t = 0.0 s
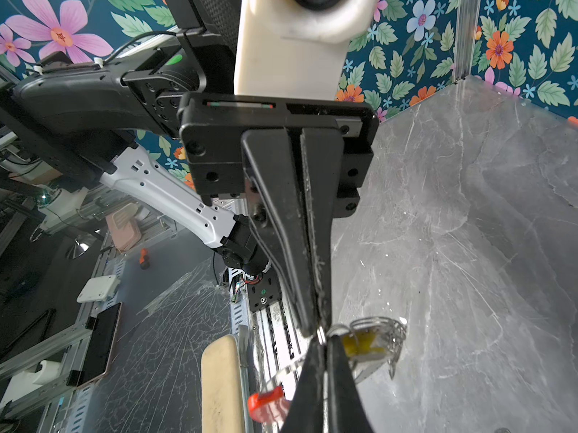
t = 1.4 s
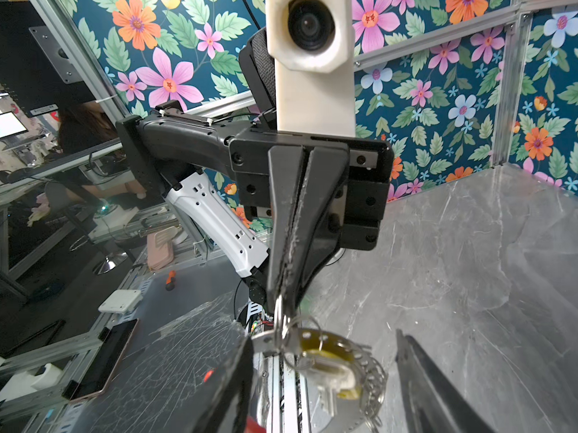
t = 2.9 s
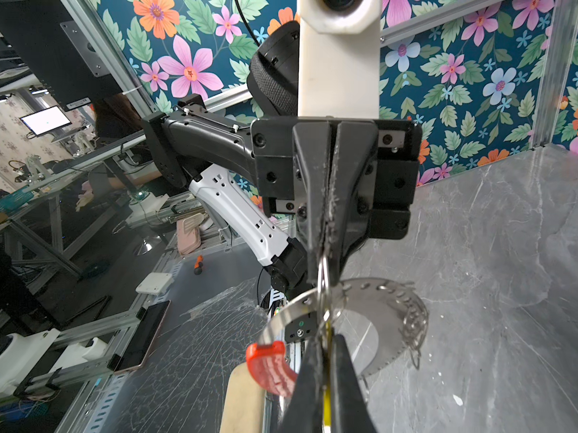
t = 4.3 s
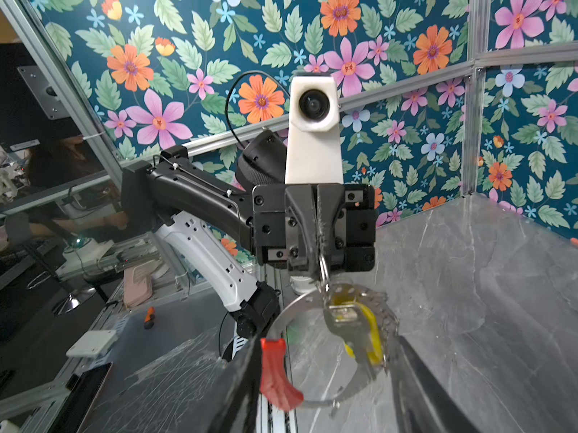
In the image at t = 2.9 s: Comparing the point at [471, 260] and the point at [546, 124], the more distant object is the point at [546, 124].
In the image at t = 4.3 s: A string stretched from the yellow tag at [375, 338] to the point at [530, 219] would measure 32 inches.
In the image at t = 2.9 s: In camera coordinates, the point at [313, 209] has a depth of 4 inches.
